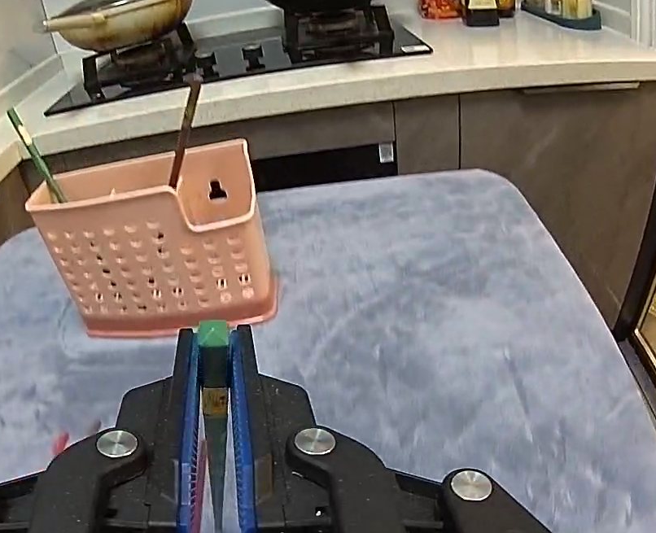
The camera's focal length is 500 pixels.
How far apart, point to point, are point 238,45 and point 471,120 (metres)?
About 0.547 m.

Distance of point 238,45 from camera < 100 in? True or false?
True.

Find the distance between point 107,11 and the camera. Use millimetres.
About 791 mm.

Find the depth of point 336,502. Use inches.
About 2.6 in.

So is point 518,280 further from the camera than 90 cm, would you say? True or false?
False.

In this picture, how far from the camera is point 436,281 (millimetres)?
About 452 mm.

